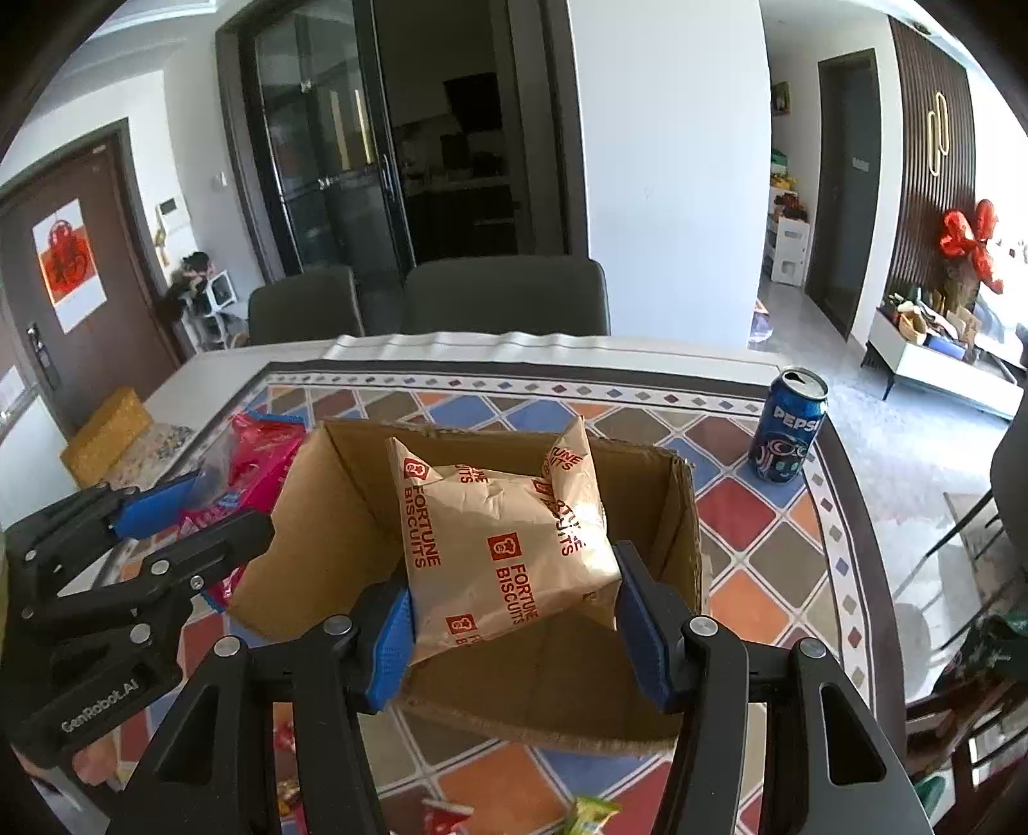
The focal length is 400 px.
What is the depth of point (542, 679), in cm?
24.1
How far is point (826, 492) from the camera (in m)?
0.33
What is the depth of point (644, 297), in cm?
125.8
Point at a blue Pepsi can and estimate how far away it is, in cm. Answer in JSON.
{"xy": [797, 401], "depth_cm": 28.8}
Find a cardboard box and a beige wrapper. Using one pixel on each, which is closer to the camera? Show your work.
Cardboard box: pixel (554, 683), depth ≈ 23.8 cm
Beige wrapper: pixel (501, 552), depth ≈ 9.3 cm
Comparison: 9.3 < 23.8
Closer: beige wrapper
